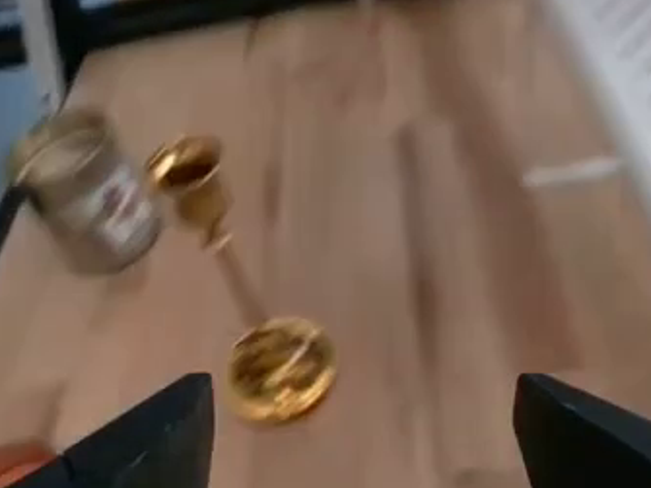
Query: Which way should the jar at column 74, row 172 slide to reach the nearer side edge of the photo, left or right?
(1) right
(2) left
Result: 2
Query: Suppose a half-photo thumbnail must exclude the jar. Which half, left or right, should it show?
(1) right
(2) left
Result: 1
